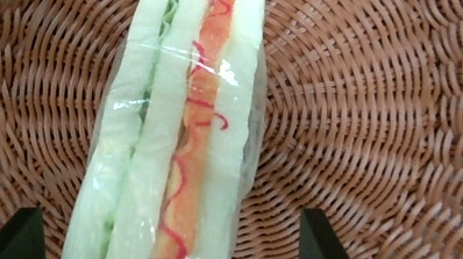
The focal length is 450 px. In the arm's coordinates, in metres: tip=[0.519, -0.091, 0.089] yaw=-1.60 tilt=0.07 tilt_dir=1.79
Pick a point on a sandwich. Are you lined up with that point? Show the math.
Sandwich: at (177, 160)
Where the gripper would land: (175, 217)
Gap right in the picture ≈ 0.003 m
Gap up in the picture ≈ 0.029 m
Picture right, in the arm's axes = (cos(yaw), sin(yaw)) = (cos(-1.60), sin(-1.60)) = (-0.029, -1.000)
Picture up, in the arm's axes = (-sin(yaw), cos(yaw)) = (1.000, -0.029)
Move = gap right × picture right + gap up × picture up = 0.003 × (-0.029, -1.000) + 0.029 × (1.000, -0.029) = (0.029, -0.004) m
New position = tip + move = (0.519, -0.091) + (0.029, -0.004) = (0.548, -0.095) m
Length of the move = √(0.029² + (-0.004)²) = 0.029 m
Lined up (within 0.02 m)? 0.029 ≥ 0.02, so no
